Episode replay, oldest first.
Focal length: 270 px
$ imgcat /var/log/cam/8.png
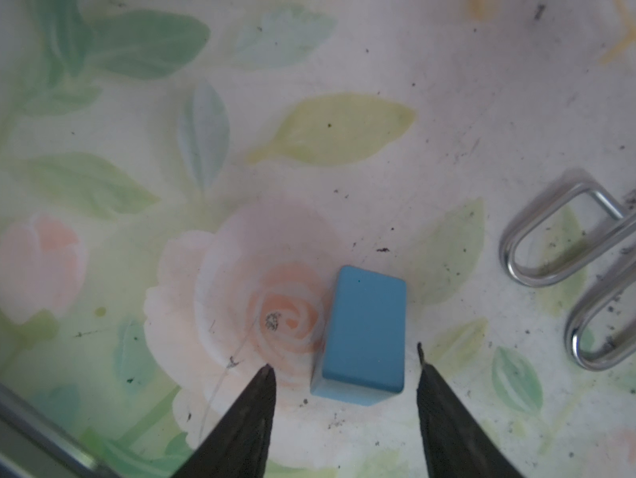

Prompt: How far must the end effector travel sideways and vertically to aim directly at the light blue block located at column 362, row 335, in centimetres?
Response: 0.6 right and 1.4 up

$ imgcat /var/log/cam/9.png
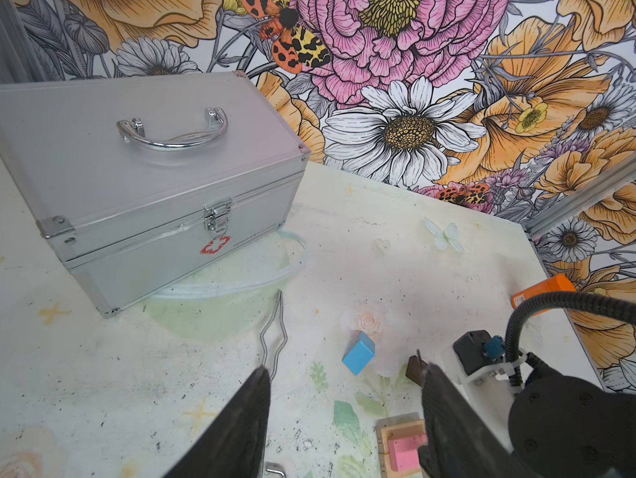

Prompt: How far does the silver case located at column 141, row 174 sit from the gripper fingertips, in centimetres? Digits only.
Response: 24.9

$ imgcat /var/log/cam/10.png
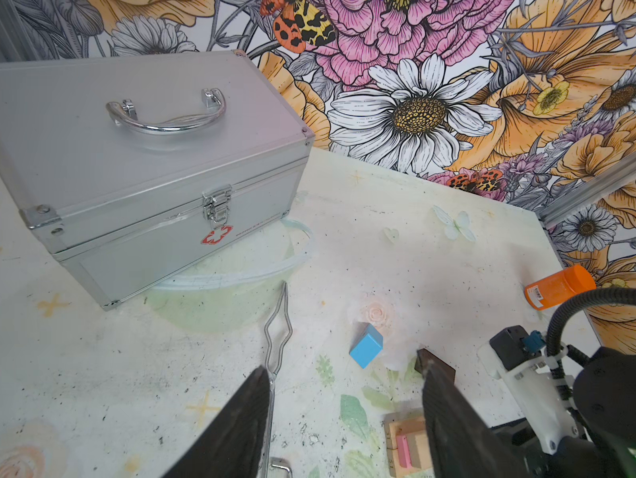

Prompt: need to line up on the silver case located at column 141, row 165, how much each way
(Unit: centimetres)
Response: 16.7 left and 3.3 up

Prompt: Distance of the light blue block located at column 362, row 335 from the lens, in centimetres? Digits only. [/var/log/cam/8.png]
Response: 9.5

